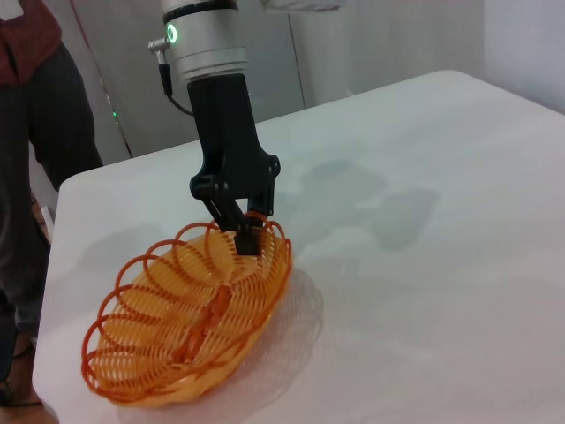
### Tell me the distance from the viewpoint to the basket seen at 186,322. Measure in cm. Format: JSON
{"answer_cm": 40}

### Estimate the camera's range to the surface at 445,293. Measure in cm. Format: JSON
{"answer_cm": 42}

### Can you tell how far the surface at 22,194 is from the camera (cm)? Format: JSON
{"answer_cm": 123}

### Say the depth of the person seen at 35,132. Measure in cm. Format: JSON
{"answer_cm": 125}

